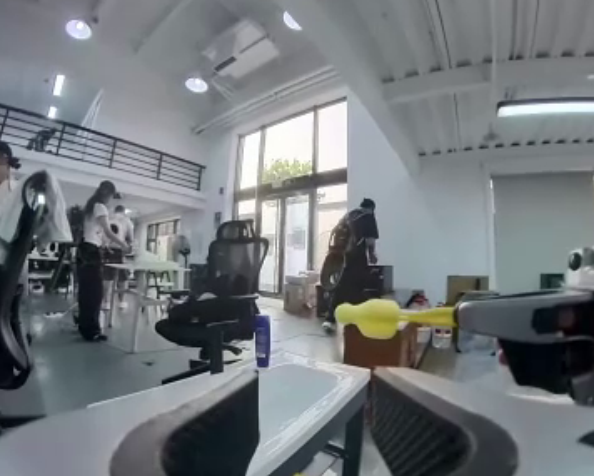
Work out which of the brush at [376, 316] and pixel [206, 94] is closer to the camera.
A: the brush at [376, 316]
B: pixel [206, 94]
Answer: A
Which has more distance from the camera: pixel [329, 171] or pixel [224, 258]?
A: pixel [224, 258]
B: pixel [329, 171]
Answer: B
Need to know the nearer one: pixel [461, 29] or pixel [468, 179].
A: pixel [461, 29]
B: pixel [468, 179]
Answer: A
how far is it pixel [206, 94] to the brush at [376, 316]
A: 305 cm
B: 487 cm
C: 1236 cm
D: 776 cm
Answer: D
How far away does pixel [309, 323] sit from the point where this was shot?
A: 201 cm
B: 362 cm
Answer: B
